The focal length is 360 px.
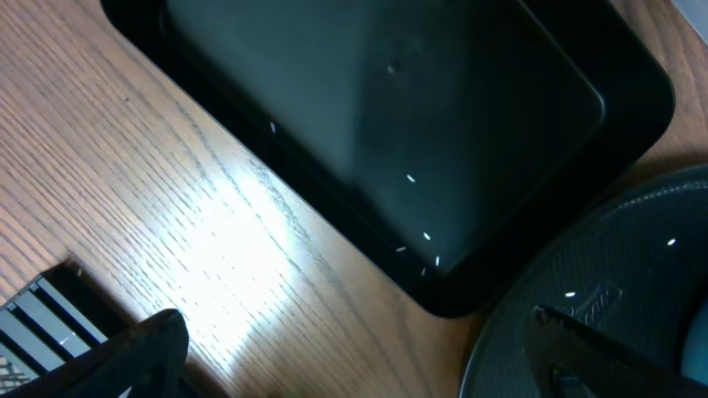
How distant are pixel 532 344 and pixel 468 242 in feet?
0.51

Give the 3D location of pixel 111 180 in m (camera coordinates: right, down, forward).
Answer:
(-0.160, -0.012, 0.232)

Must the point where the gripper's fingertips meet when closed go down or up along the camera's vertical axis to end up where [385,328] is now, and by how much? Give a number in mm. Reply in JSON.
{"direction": "down", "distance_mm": 60}

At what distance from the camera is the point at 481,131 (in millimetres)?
233

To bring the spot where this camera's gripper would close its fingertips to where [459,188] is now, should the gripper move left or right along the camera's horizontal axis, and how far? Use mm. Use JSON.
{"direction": "right", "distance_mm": 69}

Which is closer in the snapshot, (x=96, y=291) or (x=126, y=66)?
(x=126, y=66)

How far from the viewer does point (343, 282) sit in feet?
0.83

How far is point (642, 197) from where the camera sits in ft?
0.79

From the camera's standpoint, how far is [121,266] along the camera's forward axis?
0.24 m

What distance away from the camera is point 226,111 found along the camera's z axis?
0.720ft

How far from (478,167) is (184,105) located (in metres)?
0.19

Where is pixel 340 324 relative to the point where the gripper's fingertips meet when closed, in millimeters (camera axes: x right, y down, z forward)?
(-11, 56, 163)

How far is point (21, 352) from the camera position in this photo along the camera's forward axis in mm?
236

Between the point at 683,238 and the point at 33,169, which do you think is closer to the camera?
the point at 33,169

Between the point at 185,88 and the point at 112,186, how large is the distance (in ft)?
0.28

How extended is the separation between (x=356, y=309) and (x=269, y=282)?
0.06 m

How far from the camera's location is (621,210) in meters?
0.24

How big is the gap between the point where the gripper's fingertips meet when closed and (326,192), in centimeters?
14.7

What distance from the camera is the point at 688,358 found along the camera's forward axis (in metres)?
0.27

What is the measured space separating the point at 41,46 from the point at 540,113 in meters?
0.31

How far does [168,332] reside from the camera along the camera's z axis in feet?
0.28

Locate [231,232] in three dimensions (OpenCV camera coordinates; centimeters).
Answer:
(-8.5, 2.2, 24.2)

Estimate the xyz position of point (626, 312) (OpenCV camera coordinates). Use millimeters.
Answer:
(198, 83, 261)

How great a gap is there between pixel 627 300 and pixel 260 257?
0.27 metres

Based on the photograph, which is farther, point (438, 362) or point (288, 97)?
point (438, 362)
